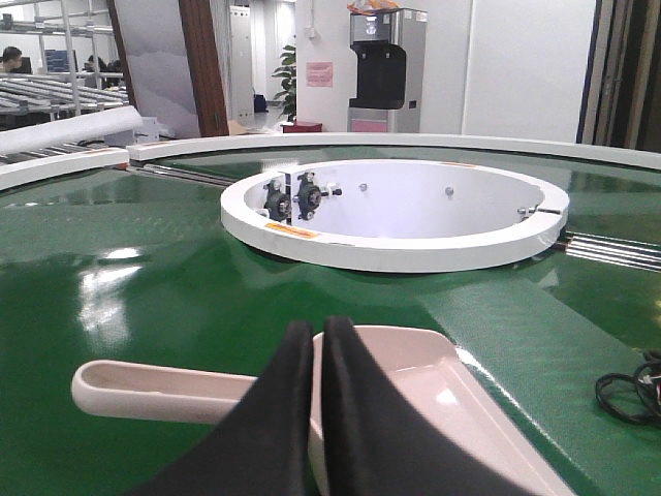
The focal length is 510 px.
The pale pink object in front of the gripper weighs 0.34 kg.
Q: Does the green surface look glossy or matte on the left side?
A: Glossy, with bright reflections
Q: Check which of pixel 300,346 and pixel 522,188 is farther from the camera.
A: pixel 522,188
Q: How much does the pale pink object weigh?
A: The pale pink object weighs 0.34 kg.
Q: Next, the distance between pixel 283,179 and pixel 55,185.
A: approximately 49.5 centimetres
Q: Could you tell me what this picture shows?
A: A gripper's dark fingers reach over a green surface with a pale pink object and a large white ring on it, in a room with people and shelving in the background.
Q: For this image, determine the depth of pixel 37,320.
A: approximately 52.2 centimetres
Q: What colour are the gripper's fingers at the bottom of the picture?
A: Dark grey
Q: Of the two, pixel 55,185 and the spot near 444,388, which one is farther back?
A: pixel 55,185
